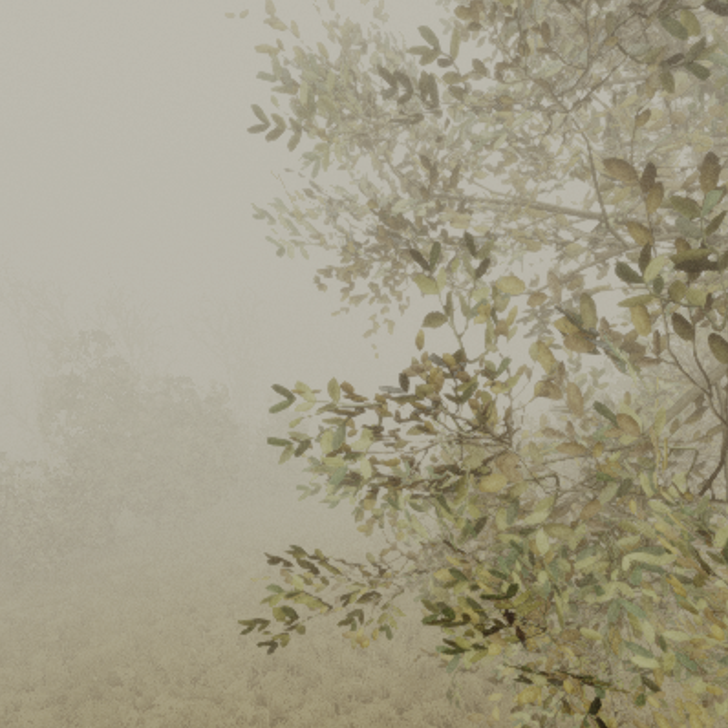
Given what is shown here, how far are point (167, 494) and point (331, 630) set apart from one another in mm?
10516

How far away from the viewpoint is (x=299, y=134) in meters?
4.92

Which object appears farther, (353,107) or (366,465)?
(353,107)

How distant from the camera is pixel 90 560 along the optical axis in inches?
758

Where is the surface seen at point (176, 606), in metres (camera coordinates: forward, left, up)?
(15.10, 5.14, -6.67)

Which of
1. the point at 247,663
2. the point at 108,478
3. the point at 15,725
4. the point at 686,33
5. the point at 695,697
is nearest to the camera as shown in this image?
the point at 686,33

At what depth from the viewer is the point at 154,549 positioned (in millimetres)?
20093

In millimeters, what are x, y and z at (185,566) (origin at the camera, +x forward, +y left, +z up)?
(18116, 5808, -6625)

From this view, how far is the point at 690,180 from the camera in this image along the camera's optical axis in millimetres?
4317

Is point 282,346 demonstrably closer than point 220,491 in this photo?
No

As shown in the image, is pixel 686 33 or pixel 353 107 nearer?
pixel 686 33

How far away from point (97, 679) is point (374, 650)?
6159mm

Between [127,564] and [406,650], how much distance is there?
10836 mm

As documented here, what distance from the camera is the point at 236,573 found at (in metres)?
17.3

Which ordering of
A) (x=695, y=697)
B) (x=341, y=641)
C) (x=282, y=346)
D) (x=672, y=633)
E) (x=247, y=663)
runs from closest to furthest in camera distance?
(x=672, y=633)
(x=695, y=697)
(x=247, y=663)
(x=341, y=641)
(x=282, y=346)

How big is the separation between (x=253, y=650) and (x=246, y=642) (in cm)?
148

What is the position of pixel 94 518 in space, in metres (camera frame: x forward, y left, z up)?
(19.31, 9.26, -5.38)

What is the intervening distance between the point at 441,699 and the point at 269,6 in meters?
10.5

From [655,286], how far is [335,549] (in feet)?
53.9

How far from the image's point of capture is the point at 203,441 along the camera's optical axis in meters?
20.9

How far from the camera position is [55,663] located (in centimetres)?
1218

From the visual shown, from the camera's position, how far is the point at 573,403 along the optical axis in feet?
13.8
